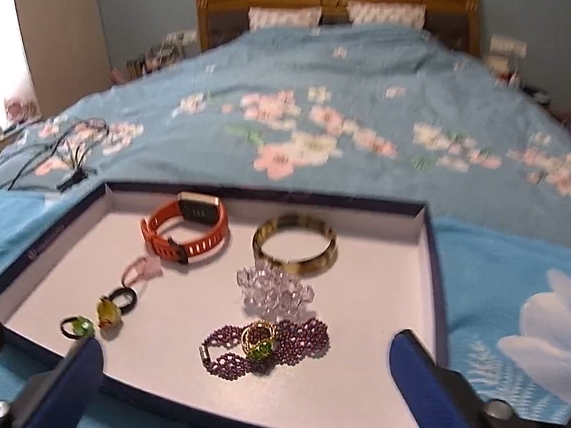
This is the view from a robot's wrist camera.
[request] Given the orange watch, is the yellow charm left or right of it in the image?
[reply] left
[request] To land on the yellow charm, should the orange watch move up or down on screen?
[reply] down
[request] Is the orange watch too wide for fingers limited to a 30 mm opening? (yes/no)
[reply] yes
